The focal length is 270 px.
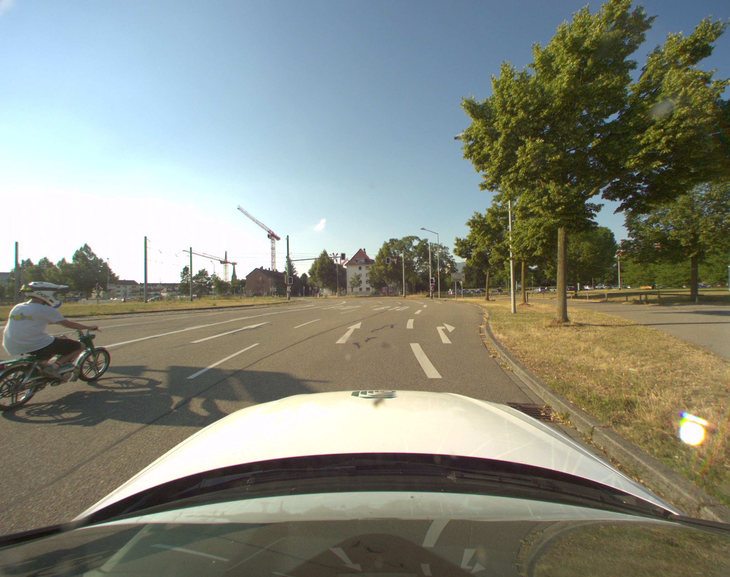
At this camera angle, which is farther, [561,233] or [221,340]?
[561,233]

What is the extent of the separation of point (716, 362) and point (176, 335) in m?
13.8

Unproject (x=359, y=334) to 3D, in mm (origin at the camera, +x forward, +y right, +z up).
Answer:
(9147, -342, -1579)

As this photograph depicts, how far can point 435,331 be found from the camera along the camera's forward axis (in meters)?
9.70

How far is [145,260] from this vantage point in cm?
3494

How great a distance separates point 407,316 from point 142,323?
42.9 ft

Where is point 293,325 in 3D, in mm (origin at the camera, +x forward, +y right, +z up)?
(11823, -3323, -1646)

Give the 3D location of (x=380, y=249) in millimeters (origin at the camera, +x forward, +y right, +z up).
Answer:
(56866, 2055, 7687)

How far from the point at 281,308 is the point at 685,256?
26780 mm

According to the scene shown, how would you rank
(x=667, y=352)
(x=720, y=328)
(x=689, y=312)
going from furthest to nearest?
(x=689, y=312)
(x=720, y=328)
(x=667, y=352)

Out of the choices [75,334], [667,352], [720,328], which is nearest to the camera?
[75,334]

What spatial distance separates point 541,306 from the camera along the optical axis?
18.6 m

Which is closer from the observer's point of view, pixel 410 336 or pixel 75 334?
pixel 75 334

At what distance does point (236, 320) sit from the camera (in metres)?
13.7

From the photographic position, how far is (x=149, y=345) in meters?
7.68

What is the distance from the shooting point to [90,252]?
68.2 metres

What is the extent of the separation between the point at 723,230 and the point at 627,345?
16.3 meters

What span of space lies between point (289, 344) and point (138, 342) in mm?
4755

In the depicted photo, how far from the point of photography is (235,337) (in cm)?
885

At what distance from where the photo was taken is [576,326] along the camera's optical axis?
9072mm

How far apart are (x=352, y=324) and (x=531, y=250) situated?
8865 millimetres

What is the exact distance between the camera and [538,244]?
12.0m

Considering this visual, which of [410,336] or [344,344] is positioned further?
[410,336]
